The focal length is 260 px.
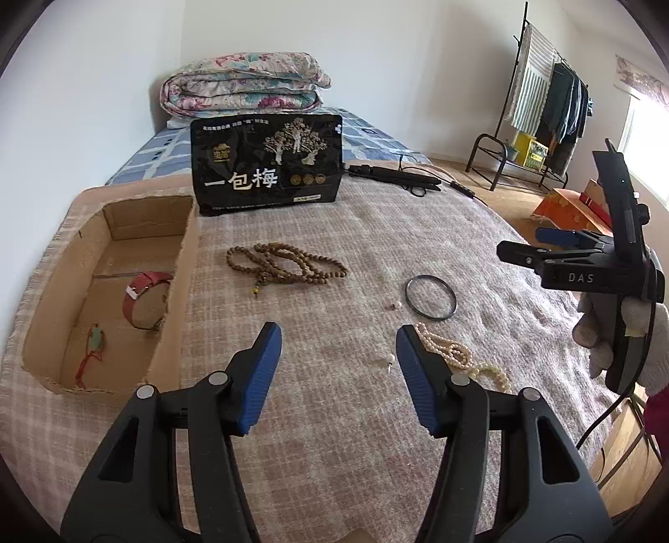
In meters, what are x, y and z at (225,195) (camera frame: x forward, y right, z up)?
(0.352, -0.166, 0.102)

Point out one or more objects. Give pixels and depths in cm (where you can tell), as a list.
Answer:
- tiny pearl stud (389, 358): 22.9 cm
- red strap (144, 298): 18.0 cm
- cardboard box (188, 267): 25.1 cm
- black snack bag (267, 167): 36.4 cm
- pearl necklace (443, 350)
- green pendant (95, 340)

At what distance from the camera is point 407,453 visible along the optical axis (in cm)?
16.3

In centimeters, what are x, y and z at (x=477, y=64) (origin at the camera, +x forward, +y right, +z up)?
(138.3, 115.8, 162.4)

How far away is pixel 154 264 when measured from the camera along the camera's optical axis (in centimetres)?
26.7

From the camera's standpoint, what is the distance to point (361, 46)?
118.9 centimetres

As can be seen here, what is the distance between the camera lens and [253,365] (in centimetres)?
8.1

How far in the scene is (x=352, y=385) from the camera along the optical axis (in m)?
0.21

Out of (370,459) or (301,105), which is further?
(301,105)

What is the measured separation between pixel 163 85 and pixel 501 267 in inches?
48.66

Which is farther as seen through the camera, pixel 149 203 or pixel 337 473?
pixel 149 203

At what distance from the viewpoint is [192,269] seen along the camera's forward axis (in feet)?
0.91

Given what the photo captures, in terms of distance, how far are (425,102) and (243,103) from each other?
1.37 m

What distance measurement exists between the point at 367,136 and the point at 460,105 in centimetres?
139.1

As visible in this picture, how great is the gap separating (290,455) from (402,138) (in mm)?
2020

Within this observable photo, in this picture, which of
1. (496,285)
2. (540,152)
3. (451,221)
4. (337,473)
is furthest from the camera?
(540,152)

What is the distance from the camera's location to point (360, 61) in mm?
1263

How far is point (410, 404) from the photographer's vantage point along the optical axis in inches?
7.84
